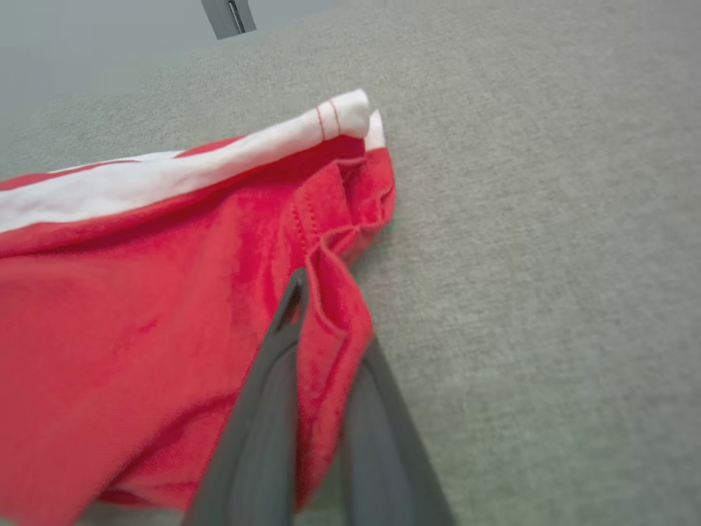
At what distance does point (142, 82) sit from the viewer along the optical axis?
0.24m

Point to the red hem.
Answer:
(333, 322)

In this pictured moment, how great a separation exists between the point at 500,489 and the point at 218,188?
130mm

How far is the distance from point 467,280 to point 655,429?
58 mm

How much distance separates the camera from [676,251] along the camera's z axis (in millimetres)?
114

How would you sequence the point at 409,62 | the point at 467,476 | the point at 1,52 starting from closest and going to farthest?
the point at 467,476, the point at 409,62, the point at 1,52

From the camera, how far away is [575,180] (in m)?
0.13

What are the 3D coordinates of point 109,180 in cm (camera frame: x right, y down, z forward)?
(-9.7, -3.4, 13.6)

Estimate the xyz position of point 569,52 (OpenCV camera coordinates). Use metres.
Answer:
(0.107, -0.103, 0.178)

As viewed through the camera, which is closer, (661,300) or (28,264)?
(661,300)

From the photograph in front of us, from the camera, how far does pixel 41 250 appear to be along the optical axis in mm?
133

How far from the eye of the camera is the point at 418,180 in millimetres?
142

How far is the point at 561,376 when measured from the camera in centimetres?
9.9

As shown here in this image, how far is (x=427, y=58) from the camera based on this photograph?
19.1 cm

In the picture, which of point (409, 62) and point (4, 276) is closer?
point (4, 276)

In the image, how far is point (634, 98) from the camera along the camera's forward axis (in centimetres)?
15.4

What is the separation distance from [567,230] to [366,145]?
0.07m

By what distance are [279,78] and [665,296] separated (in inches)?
7.92
